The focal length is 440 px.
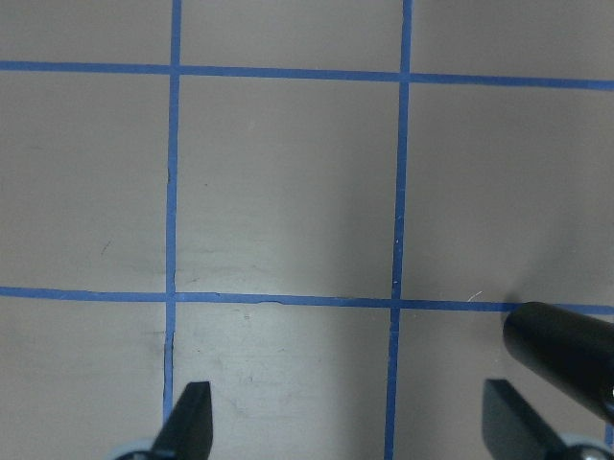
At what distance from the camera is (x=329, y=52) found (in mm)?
463

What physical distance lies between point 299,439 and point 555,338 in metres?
0.28

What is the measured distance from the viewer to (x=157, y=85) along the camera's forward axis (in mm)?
464

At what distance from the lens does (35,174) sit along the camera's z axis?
469 millimetres

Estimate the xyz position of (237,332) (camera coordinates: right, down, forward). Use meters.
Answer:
(-0.079, 0.111, 0.476)

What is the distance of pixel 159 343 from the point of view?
0.48 m

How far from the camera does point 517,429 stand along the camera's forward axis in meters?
0.12

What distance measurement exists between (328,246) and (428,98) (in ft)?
0.62

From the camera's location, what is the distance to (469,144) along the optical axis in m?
0.47

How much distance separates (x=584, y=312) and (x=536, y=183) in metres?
0.15

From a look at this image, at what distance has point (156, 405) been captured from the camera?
480mm

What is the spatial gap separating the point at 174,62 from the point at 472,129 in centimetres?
32.0

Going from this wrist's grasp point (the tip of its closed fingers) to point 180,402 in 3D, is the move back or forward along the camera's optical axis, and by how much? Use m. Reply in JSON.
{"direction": "back", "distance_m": 0.031}

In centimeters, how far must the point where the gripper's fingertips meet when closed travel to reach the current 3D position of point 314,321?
31.8

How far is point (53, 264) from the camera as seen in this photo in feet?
1.55

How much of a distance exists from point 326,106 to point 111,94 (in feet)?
0.74

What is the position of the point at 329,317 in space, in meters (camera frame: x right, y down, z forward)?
(0.020, 0.095, 0.475)

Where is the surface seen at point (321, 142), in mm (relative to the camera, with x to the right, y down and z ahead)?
(11, -92, 467)

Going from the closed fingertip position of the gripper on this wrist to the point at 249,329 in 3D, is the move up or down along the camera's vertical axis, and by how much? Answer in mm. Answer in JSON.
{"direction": "down", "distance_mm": 49}

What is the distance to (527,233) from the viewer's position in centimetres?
47.1

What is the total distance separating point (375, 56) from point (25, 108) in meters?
0.37

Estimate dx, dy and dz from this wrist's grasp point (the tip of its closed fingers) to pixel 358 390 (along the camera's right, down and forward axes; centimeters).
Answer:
(3.9, 11.6, 31.8)
